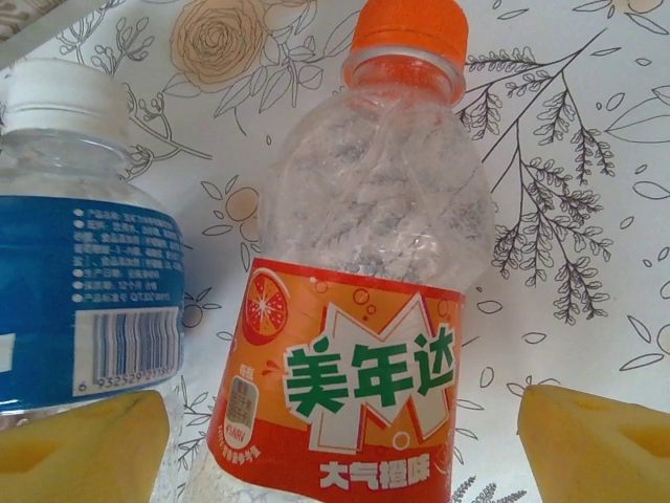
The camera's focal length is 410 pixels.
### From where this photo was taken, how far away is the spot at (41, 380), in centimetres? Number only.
8.5

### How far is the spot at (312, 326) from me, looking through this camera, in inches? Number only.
2.9

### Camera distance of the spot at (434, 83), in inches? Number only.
3.8

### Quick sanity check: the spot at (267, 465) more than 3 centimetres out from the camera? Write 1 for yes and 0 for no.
1

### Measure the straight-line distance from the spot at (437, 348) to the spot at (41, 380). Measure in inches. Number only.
3.2

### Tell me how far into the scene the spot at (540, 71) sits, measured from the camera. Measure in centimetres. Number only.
12.7

